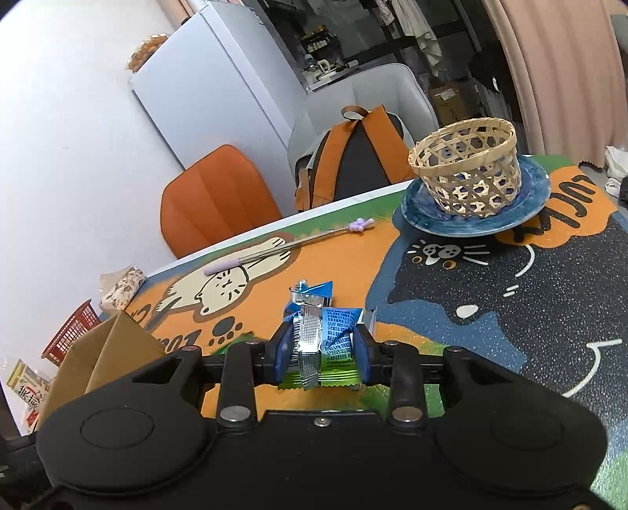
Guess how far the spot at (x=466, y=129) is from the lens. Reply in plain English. From where the picture was taken, the spot at (x=466, y=129) is about 27.9 cm away.
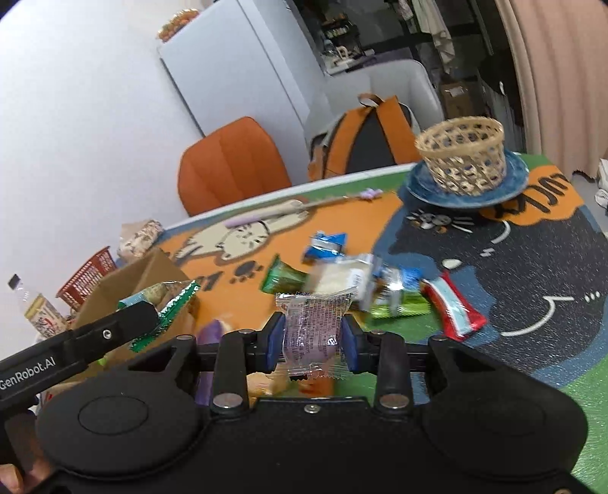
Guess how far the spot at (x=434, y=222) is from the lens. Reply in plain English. From where the picture was taken, the spot at (x=434, y=222) is about 31.0 cm away.
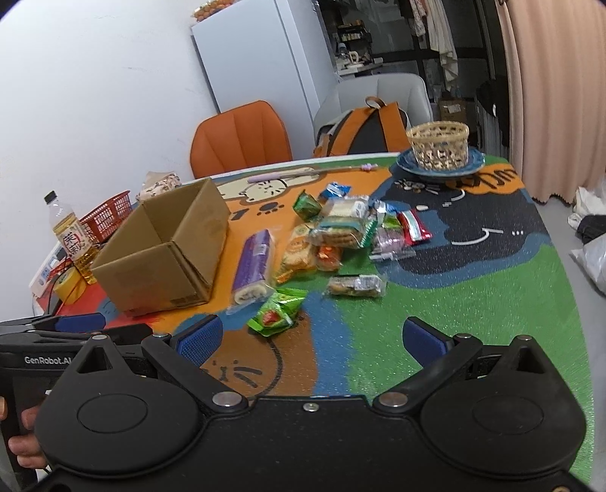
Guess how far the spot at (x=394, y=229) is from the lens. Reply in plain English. From where the picture was taken, the spot at (x=394, y=229) is about 33.3 cm away.
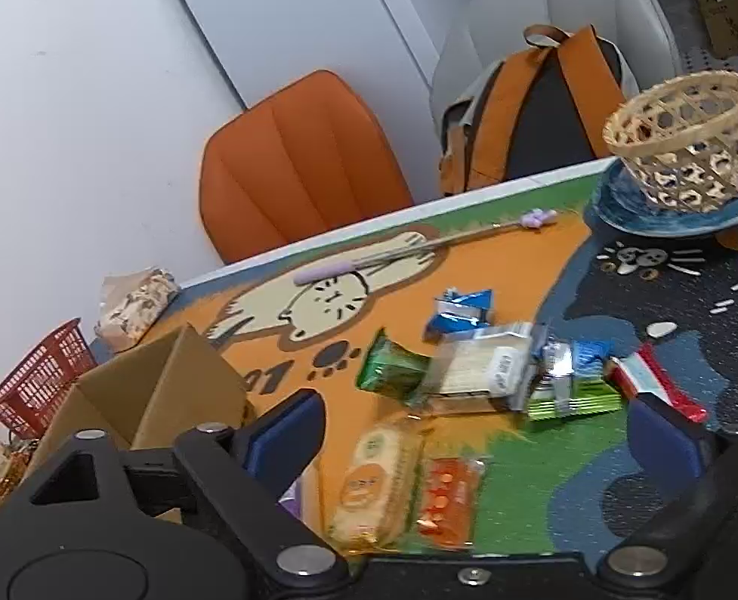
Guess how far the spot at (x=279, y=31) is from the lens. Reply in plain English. From where the picture was taken, the spot at (x=279, y=31) is about 120.9 cm away.
